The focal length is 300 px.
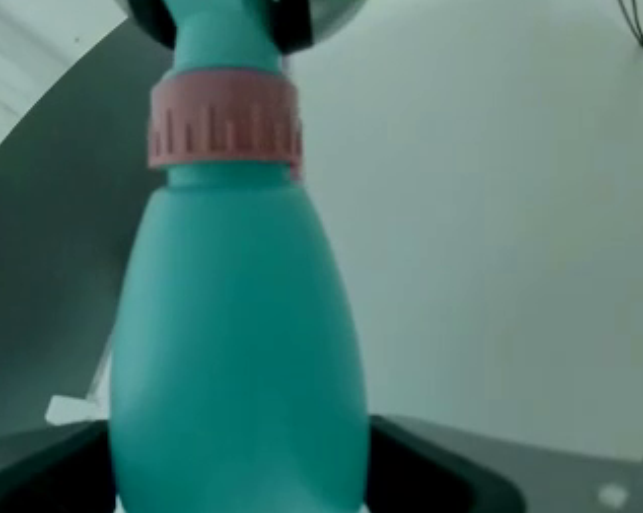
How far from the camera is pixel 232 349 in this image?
6.1 cm

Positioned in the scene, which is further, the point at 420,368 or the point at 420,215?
the point at 420,215

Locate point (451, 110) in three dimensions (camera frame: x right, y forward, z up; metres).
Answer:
(0.107, 0.237, 0.114)

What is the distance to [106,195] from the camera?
333 mm

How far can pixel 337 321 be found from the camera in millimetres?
79

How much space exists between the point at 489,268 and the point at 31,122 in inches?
18.48

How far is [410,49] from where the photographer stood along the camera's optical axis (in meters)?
0.304

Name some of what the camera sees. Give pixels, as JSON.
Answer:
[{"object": "pink collar", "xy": [226, 122]}]

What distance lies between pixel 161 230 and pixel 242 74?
4.1 cm

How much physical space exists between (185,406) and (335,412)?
3.6cm

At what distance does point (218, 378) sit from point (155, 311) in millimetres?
21

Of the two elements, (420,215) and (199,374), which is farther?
(420,215)

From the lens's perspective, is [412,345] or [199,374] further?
[412,345]

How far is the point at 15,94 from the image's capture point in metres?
0.362

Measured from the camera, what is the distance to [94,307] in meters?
0.300

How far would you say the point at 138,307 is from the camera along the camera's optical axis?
0.201ft

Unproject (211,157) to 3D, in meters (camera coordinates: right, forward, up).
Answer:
(-0.024, 0.064, 0.023)

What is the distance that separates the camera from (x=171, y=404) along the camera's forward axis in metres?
0.058
